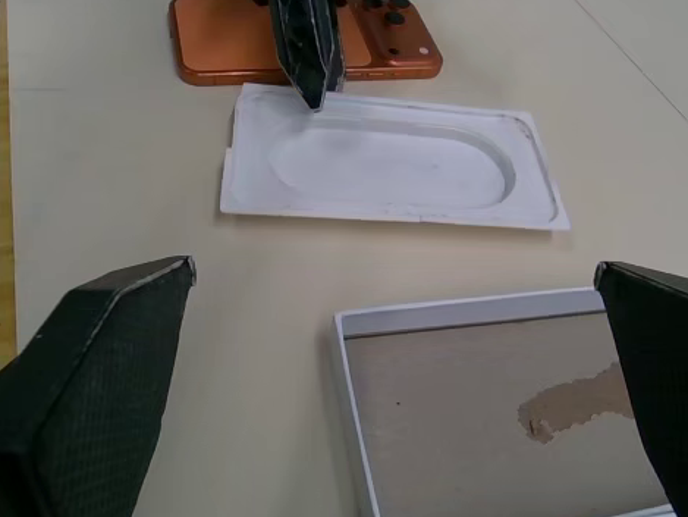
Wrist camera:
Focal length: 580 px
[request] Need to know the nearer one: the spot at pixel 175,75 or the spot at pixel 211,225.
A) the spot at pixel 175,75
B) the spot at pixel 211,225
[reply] B
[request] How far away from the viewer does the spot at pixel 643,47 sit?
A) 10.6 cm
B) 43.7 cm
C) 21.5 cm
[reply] B
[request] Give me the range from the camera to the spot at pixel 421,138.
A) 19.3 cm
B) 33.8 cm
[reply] B
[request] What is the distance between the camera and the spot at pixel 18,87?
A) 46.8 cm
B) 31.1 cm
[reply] B
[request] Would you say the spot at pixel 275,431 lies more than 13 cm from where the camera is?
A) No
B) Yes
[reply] B
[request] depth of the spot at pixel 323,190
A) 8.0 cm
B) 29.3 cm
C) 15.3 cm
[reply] B
